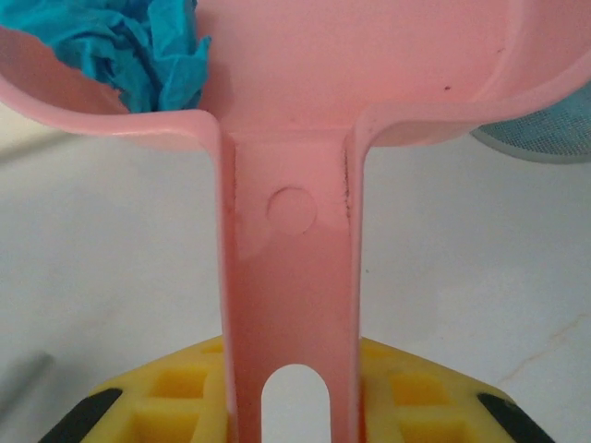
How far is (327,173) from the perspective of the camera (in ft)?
0.23

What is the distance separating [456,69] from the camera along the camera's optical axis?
0.338 ft

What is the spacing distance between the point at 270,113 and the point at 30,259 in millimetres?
539

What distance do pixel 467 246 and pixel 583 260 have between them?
9.1 cm

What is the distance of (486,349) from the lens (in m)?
0.31

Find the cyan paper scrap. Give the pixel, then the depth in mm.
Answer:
[158, 55], 99 mm

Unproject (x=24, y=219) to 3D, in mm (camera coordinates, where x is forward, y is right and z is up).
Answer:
(533, -400, 4)

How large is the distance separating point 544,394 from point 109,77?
0.36 meters

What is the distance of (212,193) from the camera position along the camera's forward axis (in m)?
0.45

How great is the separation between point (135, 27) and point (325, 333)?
9.3 cm

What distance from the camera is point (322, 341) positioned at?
2.73 inches

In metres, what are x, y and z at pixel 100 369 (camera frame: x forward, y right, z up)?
(0.405, -0.218, -0.167)

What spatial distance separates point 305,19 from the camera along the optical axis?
0.340 ft

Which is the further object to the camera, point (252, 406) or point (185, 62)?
point (185, 62)

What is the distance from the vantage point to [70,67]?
0.317 ft

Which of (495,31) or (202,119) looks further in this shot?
(495,31)

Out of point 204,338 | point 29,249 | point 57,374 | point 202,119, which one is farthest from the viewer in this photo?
point 29,249

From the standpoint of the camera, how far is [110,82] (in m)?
0.10
